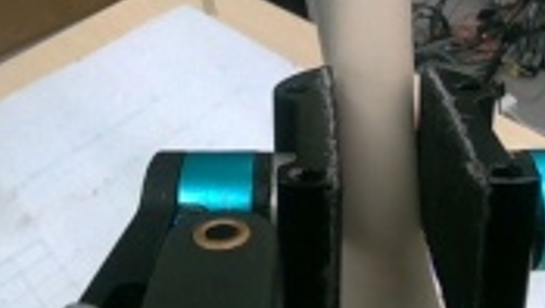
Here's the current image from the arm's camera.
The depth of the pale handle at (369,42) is 0.103 m.
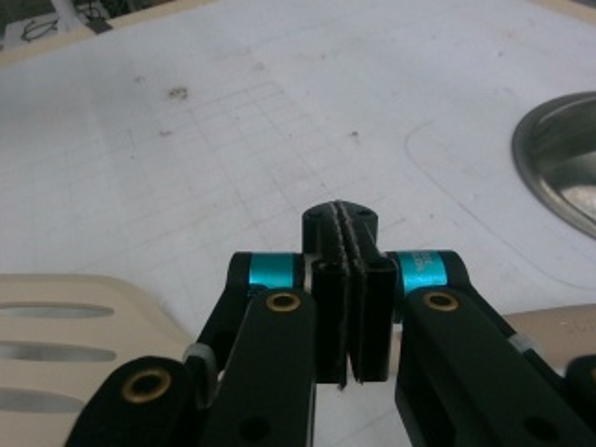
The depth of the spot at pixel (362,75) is 0.323 m.
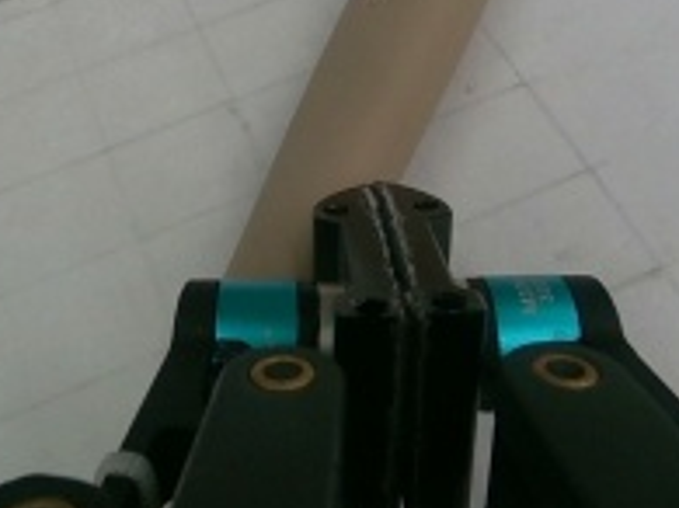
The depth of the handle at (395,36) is 0.102 m.
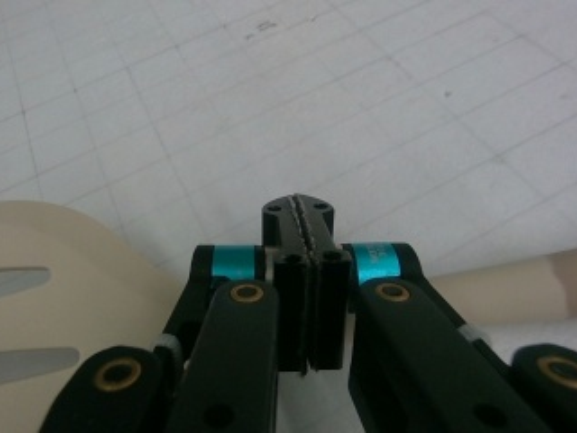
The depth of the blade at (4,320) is 0.092 m.
